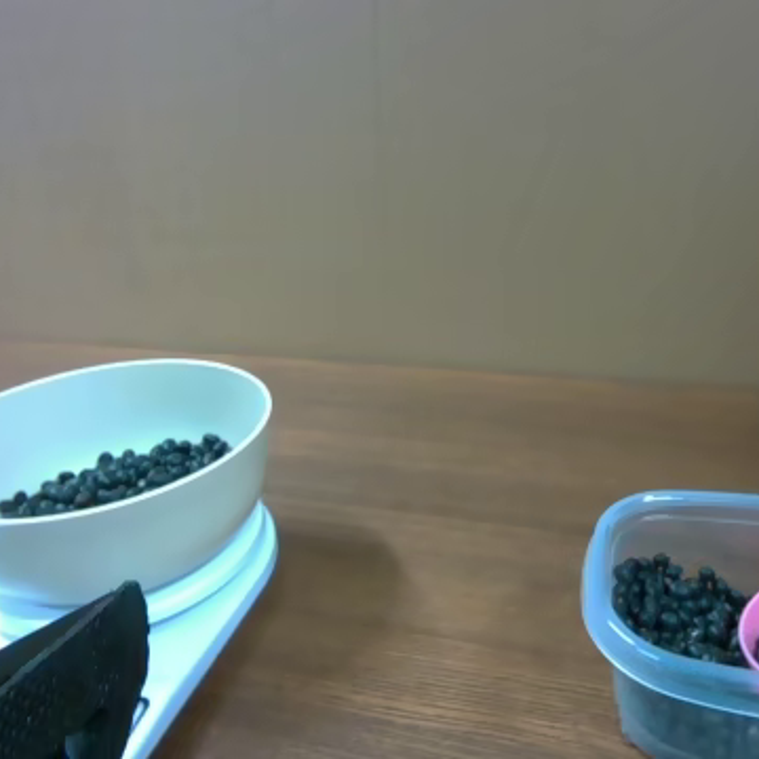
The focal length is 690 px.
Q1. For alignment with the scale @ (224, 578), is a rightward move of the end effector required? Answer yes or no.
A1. no

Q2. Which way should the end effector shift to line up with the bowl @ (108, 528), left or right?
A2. left

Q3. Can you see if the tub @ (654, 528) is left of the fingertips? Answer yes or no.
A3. no

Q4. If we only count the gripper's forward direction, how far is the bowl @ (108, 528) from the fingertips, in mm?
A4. 155 millimetres

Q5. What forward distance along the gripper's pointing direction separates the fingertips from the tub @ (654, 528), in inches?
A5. 8 inches

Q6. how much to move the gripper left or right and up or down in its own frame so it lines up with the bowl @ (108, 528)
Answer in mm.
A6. left 153 millimetres, then down 101 millimetres

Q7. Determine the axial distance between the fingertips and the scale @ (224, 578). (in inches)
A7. 8 inches

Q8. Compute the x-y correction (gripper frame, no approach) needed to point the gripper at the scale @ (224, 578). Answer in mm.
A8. left 128 millimetres, then down 160 millimetres

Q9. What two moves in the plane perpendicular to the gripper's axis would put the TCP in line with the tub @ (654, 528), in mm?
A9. right 82 millimetres, then down 129 millimetres

